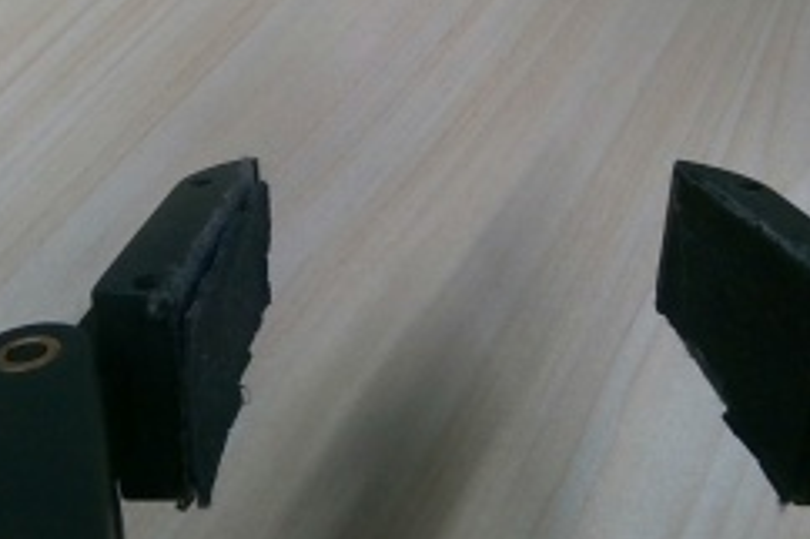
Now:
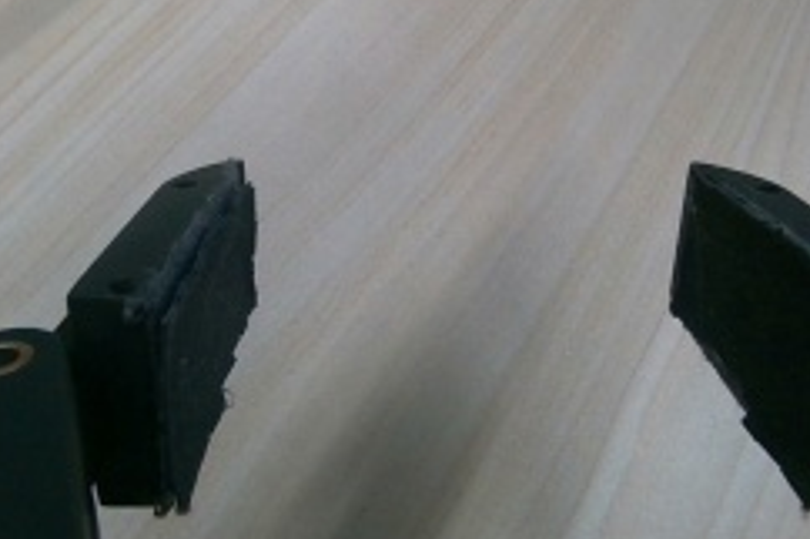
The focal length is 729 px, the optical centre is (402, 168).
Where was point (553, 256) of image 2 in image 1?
[535, 235]
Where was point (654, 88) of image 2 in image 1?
[637, 66]
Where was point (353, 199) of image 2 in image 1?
[332, 180]
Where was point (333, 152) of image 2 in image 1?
[311, 133]
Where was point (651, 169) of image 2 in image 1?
[633, 147]
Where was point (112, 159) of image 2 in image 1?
[87, 142]
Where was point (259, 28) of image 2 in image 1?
[236, 9]
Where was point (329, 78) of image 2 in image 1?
[308, 59]
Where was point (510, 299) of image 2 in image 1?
[491, 280]
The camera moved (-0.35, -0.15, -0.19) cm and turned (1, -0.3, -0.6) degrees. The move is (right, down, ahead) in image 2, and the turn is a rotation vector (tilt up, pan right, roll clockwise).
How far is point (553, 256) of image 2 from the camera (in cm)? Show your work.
Match in image 1: (535, 235)
Lens distortion: small
Without the rotation = (535, 235) rotated by (-1, 0.3, 0.6) degrees = (538, 249)
Parallax in x = 538 − 553 = -15 px
Pixels from centre = 538 − 402 = 136 px
Depth = (focal length × move right − pixels from centre × move ahead) / parallax = (729 × (-0.35) − 136 × (-0.19)) / (-15) = (-255.15 − (-25.84)) / (-15) = -229.31 / (-15) = 15.3 cm
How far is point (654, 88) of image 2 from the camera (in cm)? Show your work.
Match in image 1: (637, 66)
Lens distortion: small
Without the rotation = (637, 66) rotated by (-1, 0.3, 0.6) degrees = (642, 81)
Parallax in x = 642 − 654 = -12 px
Pixels from centre = 642 − 402 = 240 px
Depth = (focal length × move right − pixels from centre × move ahead) / parallax = (729 × (-0.35) − 240 × (-0.19)) / (-12) = (-255.15 − (-45.6)) / (-12) = -209.55 / (-12) = 17.5 cm
